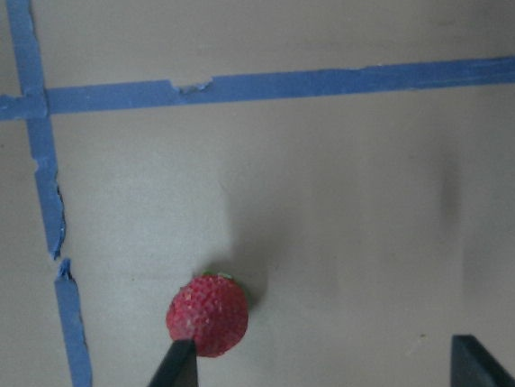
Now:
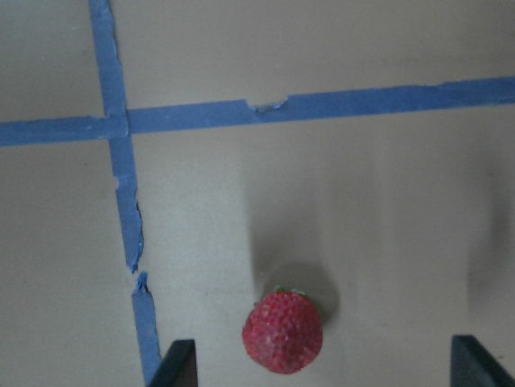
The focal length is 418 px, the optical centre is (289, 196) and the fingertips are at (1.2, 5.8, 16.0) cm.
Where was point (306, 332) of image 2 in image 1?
[228, 315]
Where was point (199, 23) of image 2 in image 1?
[119, 2]
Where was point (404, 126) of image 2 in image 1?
[329, 109]
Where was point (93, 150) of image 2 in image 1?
[9, 131]
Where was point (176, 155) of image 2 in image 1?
[98, 137]
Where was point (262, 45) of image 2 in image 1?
[185, 26]
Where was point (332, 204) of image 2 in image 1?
[259, 187]
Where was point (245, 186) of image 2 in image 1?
[170, 168]
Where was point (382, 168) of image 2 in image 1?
[307, 151]
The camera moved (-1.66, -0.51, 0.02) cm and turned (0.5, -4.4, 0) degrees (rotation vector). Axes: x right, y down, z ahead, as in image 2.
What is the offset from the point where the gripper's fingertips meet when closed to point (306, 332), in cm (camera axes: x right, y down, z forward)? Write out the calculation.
Match in image 1: (228, 315)
Lens distortion: small
Without the rotation = (228, 315) rotated by (-0.5, 4.4, 0) degrees = (260, 318)
Disparity in x = 260 - 306 = -46 px
Pixels from centre = 260 - 289 = -29 px
Depth = (focal length × move right - pixels from centre × move ahead) / disparity = (418 × (-1.66) - (-29) × 0.02) / (-46) = (-693.88 - (-0.58)) / (-46) = -693.3 / (-46) = 15.1 cm
Right of the camera = (x - centre x) × depth / focal length = (306 - 289) × 15.1 / 418 = 0.6 cm
Down from the camera = (y - centre y) × depth / focal length = (332 - 196) × 15.1 / 418 = 4.9 cm
From the fingertips = (right, down, depth) - fingertips = (0.6, 4.9, 15.1) - (1.2, 5.8, 16.0) = (-0.6, -0.9, -0.9) cm
Is that point where the fingertips would close? yes
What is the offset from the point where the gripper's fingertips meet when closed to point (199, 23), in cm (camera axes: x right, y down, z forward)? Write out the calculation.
Match in image 1: (119, 2)
Lens distortion: small
Without the rotation = (119, 2) rotated by (-0.5, 4.4, 0) degrees = (156, 12)
Disparity in x = 156 - 199 = -43 px
Pixels from centre = 156 - 289 = -133 px
Depth = (focal length × move right - pixels from centre × move ahead) / disparity = (418 × (-1.66) - (-133) × 0.02) / (-43) = (-693.88 - (-2.66)) / (-43) = -691.22 / (-43) = 16.1 cm
Right of the camera = (x - centre x) × depth / focal length = (199 - 289) × 16.1 / 418 = -3.5 cm
Down from the camera = (y - centre y) × depth / focal length = (23 - 196) × 16.1 / 418 = -6.7 cm
From the fingertips = (right, down, depth) - fingertips = (-3.5, -6.7, 16.1) - (1.2, 5.8, 16.0) = (-4.7, -12.5, 0.1) cm
Is that point where the fingertips would close? no
